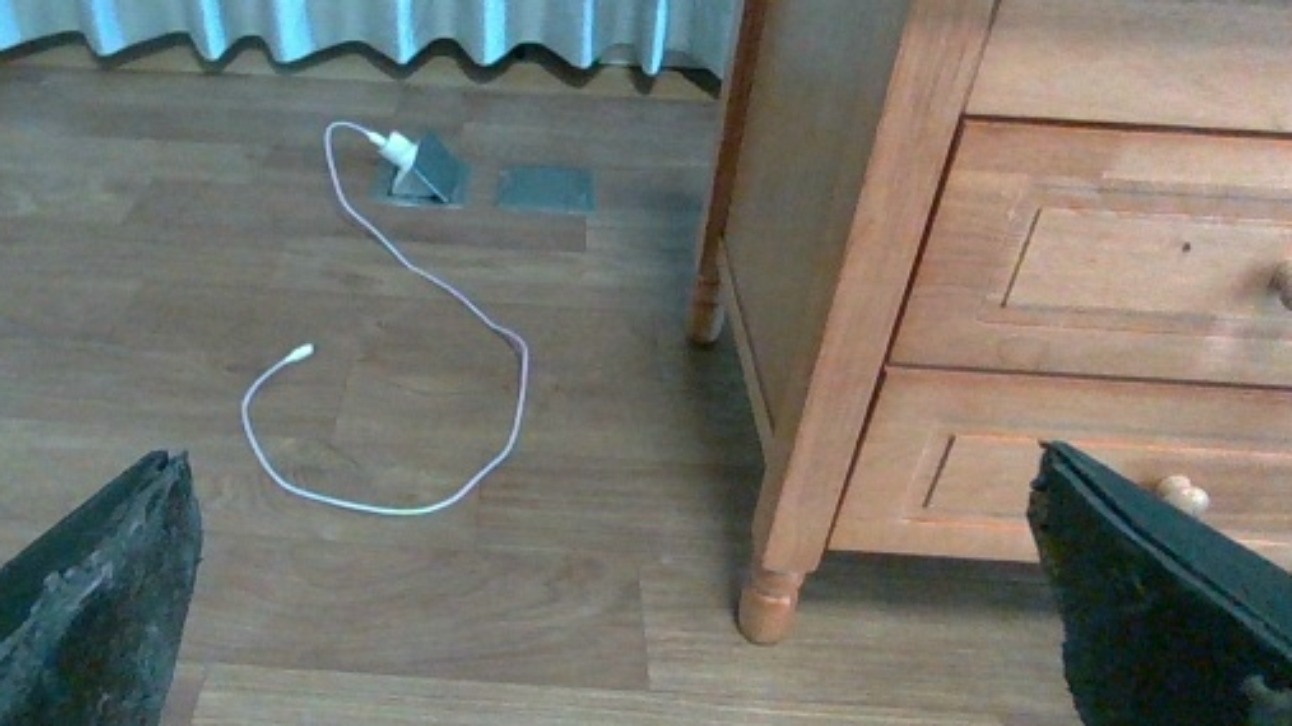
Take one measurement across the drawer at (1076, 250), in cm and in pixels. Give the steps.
Real size: about 18.1 cm
Edges: (930, 242), (1286, 263)
Apparent size = sqrt((1286 - 930)^2 + (263 - 242)^2) = 357 px
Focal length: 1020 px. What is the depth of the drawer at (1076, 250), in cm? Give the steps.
Depth = focal length * real size / apparent size = 1020 * 18.1 / 357 = 51.7 cm
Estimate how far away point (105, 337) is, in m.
1.000
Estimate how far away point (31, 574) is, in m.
0.076
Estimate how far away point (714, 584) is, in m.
0.767
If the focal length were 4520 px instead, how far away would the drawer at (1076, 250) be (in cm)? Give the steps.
Depth = focal length * real size / apparent size = 4520 * 18.1 / 357 = 229.2 cm
